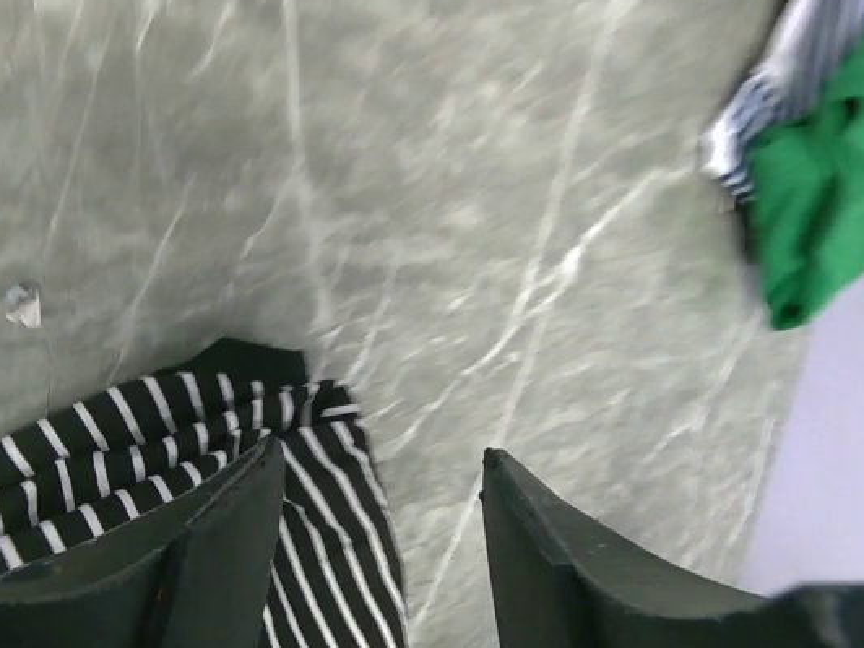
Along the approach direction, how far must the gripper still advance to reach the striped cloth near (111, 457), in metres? 0.020 metres in the pointing direction.
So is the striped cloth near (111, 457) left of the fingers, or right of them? Left, no doubt.
